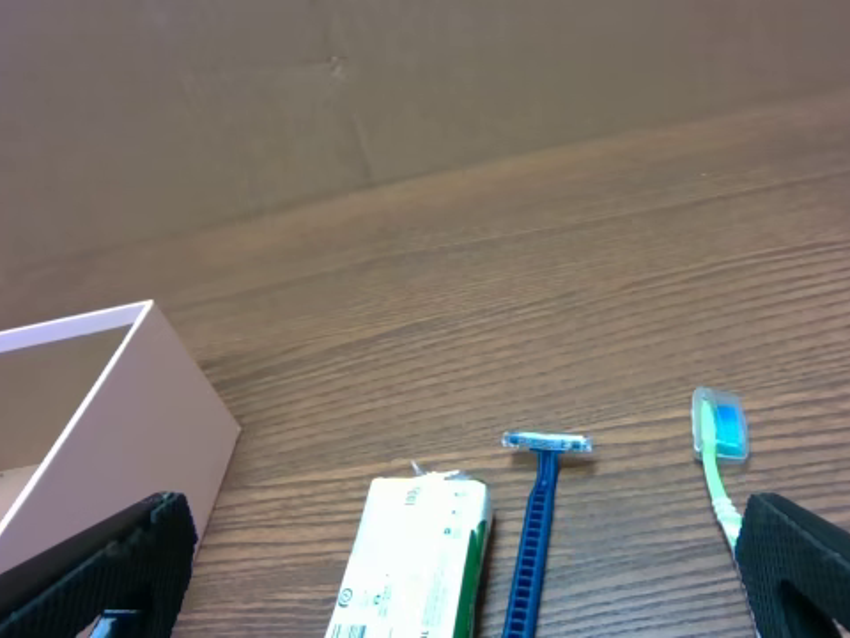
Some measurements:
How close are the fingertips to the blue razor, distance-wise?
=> approx. 197 millimeters
